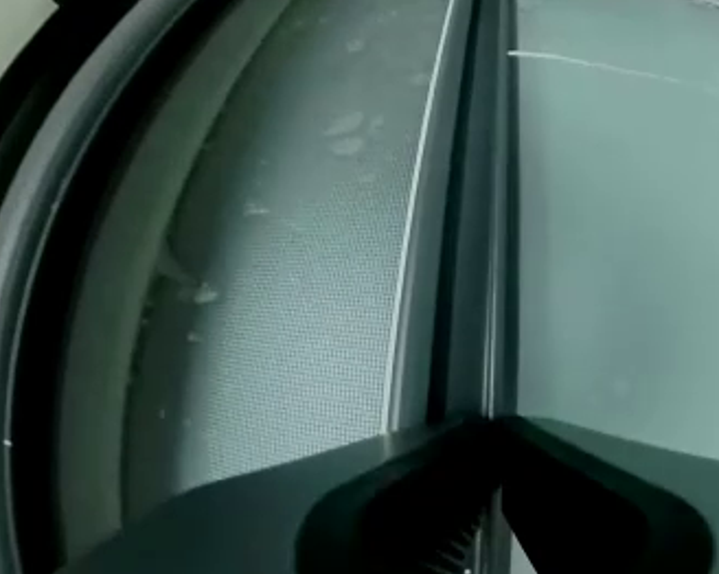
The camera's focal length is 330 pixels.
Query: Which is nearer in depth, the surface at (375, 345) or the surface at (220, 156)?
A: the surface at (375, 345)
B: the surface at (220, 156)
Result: A: the surface at (375, 345)
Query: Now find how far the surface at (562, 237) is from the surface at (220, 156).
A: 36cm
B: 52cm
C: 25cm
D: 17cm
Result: C: 25cm
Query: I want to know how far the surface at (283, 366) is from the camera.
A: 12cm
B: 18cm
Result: B: 18cm
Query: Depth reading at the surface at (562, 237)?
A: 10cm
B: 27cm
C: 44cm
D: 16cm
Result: D: 16cm
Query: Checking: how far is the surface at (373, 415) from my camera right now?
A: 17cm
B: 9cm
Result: A: 17cm
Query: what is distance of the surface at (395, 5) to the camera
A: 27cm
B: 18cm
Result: A: 27cm
